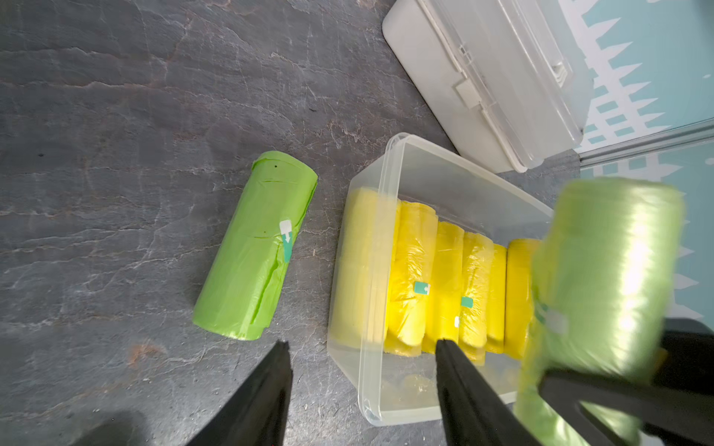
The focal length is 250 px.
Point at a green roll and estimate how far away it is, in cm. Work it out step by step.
Position in the image: (236, 304)
Opposite edges: (225, 233), (289, 259)
Size in the image = sqrt((289 - 225)^2 + (259 - 233)^2) = 69 px
True size ≈ 4.7 cm
Distance from the camera = focal length * true size / size in the image = 250 * 4.7 / 69 = 17.0 cm
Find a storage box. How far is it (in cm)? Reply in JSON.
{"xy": [492, 59], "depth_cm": 26.8}
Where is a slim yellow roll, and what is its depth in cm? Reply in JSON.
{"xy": [521, 248], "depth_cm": 32.1}
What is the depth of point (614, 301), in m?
0.11
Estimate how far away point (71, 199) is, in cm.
15.8
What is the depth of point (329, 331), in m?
0.22
